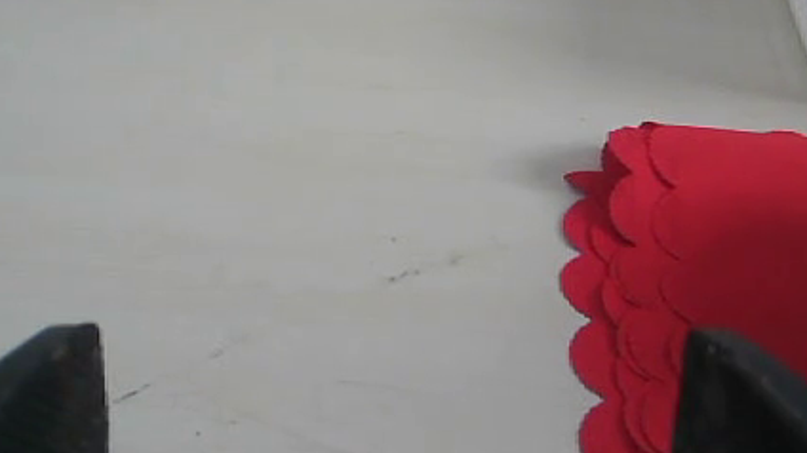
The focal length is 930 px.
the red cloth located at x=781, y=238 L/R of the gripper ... right
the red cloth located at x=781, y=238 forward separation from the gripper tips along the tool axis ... 21.5 centimetres
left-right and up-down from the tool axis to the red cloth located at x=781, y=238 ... right: 14.3 centimetres, down: 8.4 centimetres
